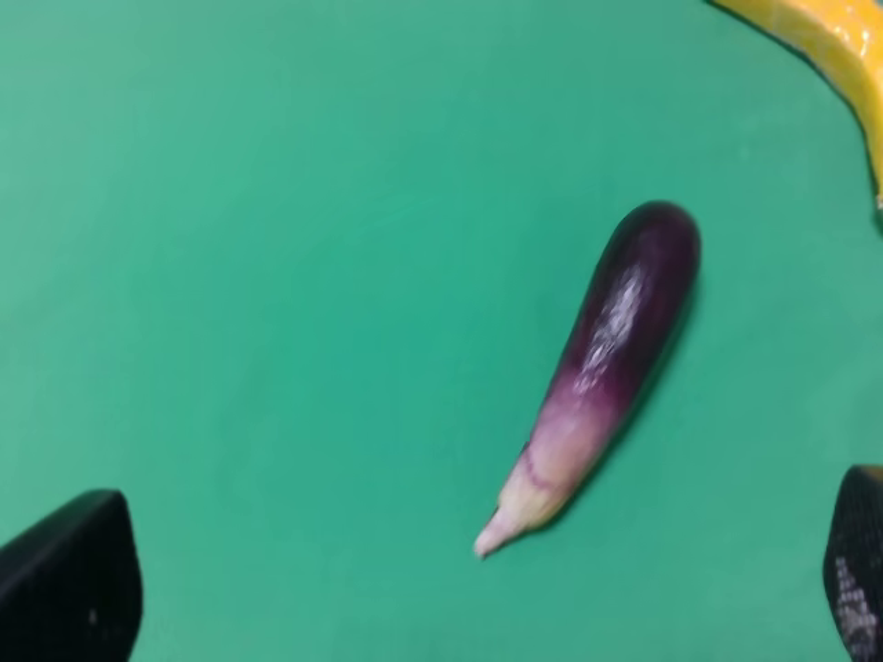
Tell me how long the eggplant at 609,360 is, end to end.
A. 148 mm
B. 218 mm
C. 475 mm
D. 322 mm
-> A
